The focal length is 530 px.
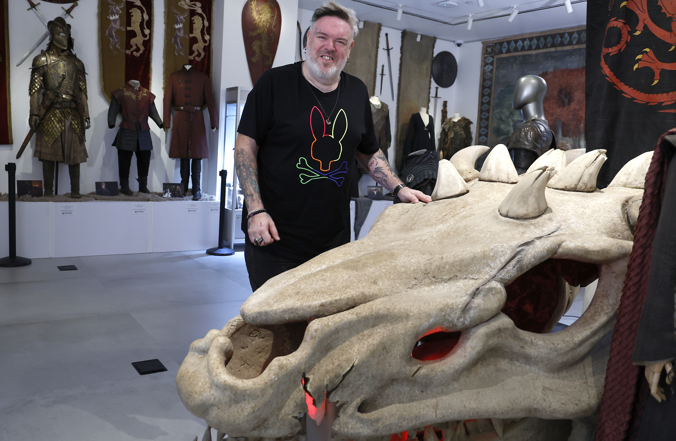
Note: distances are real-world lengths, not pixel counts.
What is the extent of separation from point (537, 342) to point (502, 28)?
916cm

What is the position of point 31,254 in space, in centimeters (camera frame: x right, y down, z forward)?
(-347, 38, 598)

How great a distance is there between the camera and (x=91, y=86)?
6.91 metres

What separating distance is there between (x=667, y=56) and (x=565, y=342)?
69.4 inches

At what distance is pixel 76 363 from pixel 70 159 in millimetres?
3795

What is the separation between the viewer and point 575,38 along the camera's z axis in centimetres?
874

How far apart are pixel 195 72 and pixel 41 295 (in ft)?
12.3

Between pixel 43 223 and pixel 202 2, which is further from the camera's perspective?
pixel 202 2

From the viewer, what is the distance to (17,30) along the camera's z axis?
6.31m

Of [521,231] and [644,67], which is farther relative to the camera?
[644,67]

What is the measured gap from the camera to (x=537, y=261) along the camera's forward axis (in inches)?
48.2

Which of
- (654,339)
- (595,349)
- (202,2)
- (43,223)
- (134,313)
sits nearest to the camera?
(654,339)

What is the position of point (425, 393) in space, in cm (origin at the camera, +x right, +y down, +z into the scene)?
(19, 37, 112)

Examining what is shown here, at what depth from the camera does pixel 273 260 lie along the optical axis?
7.22 feet

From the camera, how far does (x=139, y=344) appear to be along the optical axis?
3662mm

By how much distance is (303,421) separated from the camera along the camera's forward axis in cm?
105

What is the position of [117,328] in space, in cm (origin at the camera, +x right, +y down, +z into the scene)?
(-164, 81, 392)

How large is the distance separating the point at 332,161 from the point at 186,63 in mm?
5928

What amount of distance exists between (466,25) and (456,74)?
1.50 meters

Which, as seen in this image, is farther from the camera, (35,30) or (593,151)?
(35,30)

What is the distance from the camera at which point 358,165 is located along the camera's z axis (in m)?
8.41

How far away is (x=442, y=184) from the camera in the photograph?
5.42ft

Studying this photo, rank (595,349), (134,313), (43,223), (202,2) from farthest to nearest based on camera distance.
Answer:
1. (202,2)
2. (43,223)
3. (134,313)
4. (595,349)
